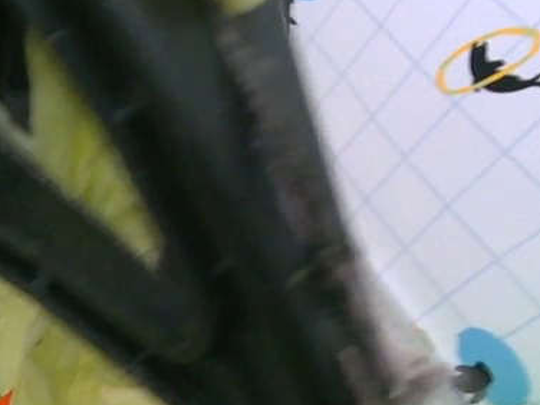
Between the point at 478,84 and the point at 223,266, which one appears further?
the point at 478,84

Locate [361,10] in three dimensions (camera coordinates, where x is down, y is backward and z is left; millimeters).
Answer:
(-235, -710, -111)

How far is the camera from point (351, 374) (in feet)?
0.15

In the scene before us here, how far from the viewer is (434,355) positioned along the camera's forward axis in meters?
0.61

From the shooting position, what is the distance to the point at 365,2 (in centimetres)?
70.7

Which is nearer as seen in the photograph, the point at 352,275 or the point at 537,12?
the point at 352,275

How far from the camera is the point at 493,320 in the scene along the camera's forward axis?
1.952 feet

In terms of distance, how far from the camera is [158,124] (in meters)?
0.04

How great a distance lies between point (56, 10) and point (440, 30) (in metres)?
0.65

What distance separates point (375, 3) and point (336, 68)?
0.290 feet

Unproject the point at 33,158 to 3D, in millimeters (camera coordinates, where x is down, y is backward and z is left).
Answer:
(-5, -64, 28)

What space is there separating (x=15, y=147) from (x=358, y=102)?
0.67 m

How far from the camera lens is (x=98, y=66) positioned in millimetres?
43

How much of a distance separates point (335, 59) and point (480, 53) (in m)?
0.19

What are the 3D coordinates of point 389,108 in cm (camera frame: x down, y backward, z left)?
(-11.1, -68.3, -14.0)

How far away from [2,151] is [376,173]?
64.9 cm

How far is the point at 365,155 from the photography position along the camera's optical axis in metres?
0.70

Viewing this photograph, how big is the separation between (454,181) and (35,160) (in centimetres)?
60.7

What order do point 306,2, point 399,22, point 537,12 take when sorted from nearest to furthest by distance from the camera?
point 537,12 → point 399,22 → point 306,2

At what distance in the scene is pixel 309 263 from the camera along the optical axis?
0.147 feet

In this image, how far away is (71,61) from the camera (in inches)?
1.66

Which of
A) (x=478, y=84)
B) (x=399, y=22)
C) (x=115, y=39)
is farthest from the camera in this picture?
(x=399, y=22)

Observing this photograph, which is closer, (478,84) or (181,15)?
(181,15)
